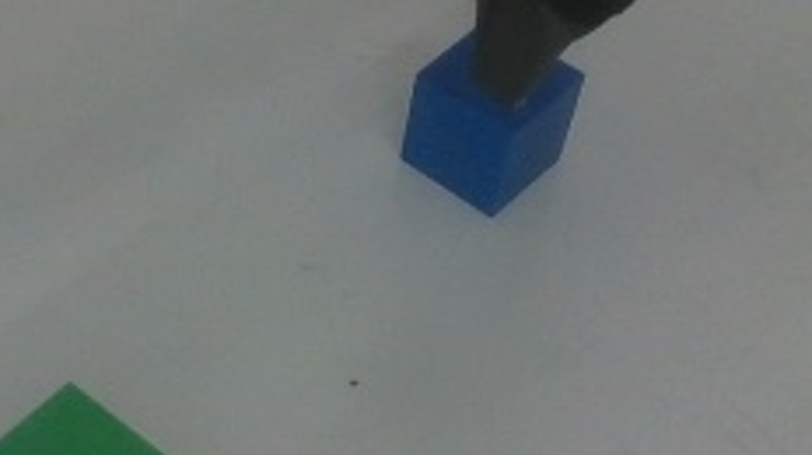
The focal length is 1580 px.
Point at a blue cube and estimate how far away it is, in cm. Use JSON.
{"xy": [477, 145], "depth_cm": 65.6}
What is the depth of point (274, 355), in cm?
63.7
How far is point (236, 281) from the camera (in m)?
0.661
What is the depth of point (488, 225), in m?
0.677
